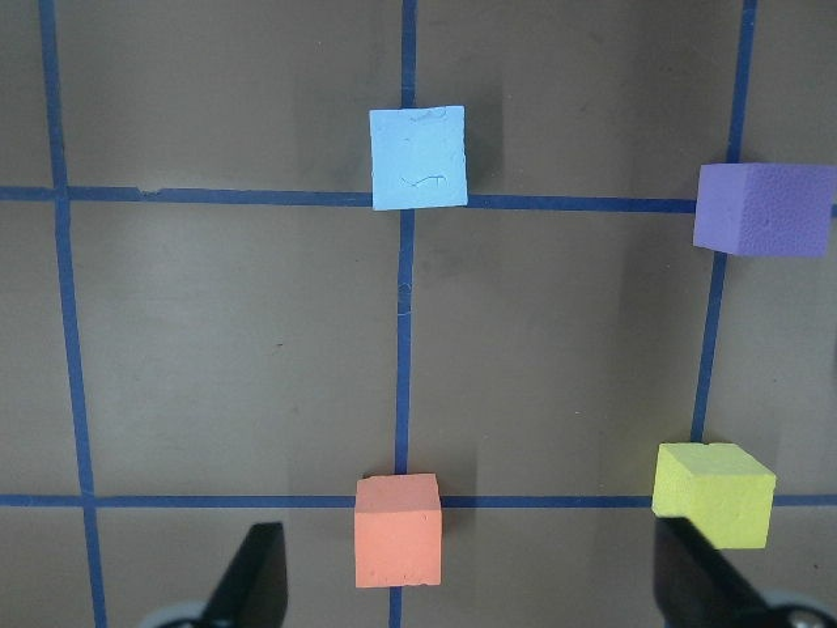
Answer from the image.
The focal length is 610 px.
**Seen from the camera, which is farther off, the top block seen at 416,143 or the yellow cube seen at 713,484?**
I'd go with the yellow cube.

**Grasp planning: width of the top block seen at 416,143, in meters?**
Looks like 0.057 m.

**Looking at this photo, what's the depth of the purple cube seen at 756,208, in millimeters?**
Roughly 389 mm.

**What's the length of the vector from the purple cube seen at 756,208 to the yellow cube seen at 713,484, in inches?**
Somewhere around 7.6 in.

